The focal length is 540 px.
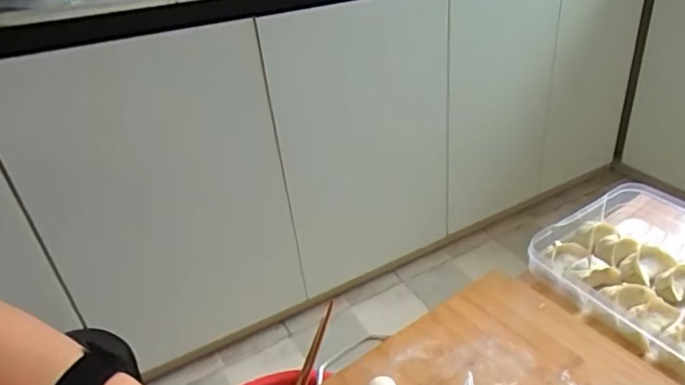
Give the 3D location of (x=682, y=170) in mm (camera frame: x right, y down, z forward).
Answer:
(979, -63, 1411)

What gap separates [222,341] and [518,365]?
97.3 centimetres

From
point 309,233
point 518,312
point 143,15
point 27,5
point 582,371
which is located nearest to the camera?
point 582,371

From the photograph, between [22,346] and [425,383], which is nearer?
[22,346]

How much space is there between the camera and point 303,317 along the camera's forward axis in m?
1.272

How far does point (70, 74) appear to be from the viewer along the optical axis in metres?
1.108

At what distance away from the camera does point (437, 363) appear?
43.5 cm

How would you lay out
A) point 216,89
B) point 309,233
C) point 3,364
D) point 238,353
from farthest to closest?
point 309,233 → point 238,353 → point 216,89 → point 3,364

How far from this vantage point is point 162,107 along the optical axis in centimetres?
113.4

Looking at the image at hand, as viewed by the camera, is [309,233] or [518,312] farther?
[309,233]

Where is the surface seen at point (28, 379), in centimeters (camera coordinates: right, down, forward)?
(-16.7, 10.3, 32.3)

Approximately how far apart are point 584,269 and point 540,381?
5.53 inches

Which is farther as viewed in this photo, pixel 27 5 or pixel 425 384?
pixel 27 5

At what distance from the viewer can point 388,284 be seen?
4.467 ft

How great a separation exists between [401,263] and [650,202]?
0.839 metres

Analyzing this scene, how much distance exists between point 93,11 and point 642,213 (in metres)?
0.877

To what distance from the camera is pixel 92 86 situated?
114.5 cm

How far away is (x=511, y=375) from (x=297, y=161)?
4.095 feet

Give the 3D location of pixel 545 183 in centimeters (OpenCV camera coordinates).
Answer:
(67.1, -2.8, 168.4)

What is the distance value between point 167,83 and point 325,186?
2.431 ft

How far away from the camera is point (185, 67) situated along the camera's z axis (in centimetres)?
107.9

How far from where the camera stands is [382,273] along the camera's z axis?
54.36 inches

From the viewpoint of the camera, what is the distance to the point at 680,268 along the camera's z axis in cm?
47.4
